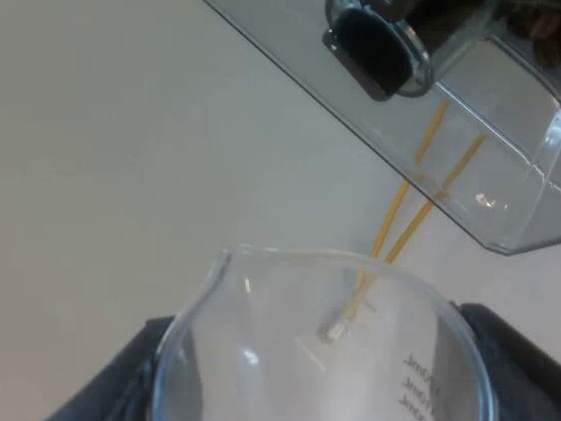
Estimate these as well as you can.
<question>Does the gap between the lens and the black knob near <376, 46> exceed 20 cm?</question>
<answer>nope</answer>
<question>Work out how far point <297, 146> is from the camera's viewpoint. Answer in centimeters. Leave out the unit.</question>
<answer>88.8</answer>
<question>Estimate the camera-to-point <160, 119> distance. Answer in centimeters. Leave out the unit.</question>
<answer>88.8</answer>
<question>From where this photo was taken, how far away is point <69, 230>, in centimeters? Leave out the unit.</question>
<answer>87.0</answer>
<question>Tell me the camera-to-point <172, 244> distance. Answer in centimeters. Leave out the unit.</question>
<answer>86.8</answer>
